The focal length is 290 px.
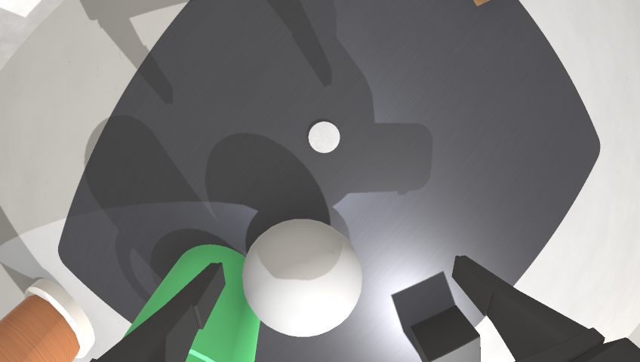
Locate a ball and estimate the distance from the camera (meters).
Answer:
(302, 277), 0.122 meters

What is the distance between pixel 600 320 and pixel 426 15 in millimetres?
536

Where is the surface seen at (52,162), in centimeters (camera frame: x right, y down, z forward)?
(-21.2, -1.5, 15.6)

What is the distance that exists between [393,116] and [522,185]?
127 mm

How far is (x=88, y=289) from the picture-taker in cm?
18.1

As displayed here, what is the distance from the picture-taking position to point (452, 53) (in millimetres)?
164

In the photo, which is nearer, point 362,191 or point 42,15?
point 362,191

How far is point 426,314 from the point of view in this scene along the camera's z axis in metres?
0.208

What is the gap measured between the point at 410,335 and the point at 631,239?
0.387 m

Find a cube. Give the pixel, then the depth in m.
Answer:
[447, 338], 0.180 m

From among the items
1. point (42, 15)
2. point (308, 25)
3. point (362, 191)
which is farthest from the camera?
point (42, 15)

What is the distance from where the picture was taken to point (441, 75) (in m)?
0.167

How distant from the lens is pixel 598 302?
25.2 cm

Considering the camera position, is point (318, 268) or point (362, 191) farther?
point (362, 191)

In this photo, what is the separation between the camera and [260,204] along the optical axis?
0.579ft

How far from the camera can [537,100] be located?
0.577 feet

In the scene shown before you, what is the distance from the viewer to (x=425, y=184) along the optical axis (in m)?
0.182

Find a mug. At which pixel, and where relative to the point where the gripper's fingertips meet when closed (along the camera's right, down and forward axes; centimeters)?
(228, 315), offset (-5.3, 3.0, 2.0)

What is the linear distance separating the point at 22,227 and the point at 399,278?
0.346 meters

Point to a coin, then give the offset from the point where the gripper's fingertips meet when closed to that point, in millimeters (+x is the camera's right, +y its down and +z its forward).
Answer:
(324, 136), offset (-6, -61, 65)

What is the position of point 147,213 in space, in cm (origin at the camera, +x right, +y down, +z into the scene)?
(-11.9, 2.2, 17.1)
